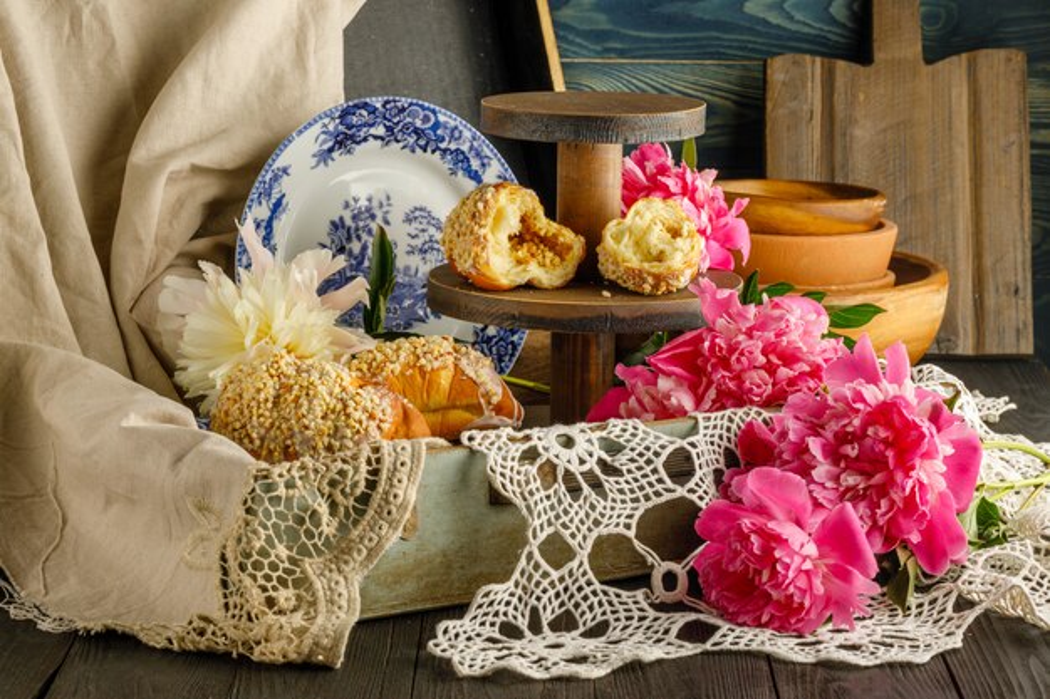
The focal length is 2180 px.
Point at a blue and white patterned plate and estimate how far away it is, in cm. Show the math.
Location: (371, 191)
Edge pixels: (297, 131), (522, 332)
Span in the image = √((522 - 297)² + (332 - 131)²) = 302 px
True span ≈ 28.3 cm
Depth = focal length × true span / span in the image = 2180 × 28.3 / 302 = 204.3 cm
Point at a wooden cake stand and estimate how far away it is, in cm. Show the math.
Location: (586, 217)
Edge pixels: (559, 421), (599, 93)
Span in the image = √((599 - 559)² + (421 - 93)²) = 330 px
True span ≈ 26.4 cm
Depth = focal length × true span / span in the image = 2180 × 26.4 / 330 = 174.4 cm
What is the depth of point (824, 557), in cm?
158.0
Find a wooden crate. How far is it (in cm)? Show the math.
Location: (495, 537)
Edge pixels: (371, 570), (690, 503)
Span in the image = √((690 - 371)² + (570 - 503)²) = 326 px
True span ≈ 24.5 cm
Depth = focal length × true span / span in the image = 2180 × 24.5 / 326 = 163.8 cm
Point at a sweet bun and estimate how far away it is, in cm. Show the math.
Location: (307, 408)
Edge pixels: (218, 401), (425, 421)
Span in the image = √((425 - 218)² + (421 - 401)²) = 208 px
True span ≈ 15.8 cm
Depth = focal length × true span / span in the image = 2180 × 15.8 / 208 = 165.6 cm
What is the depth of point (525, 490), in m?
1.611
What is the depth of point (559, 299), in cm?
170.6
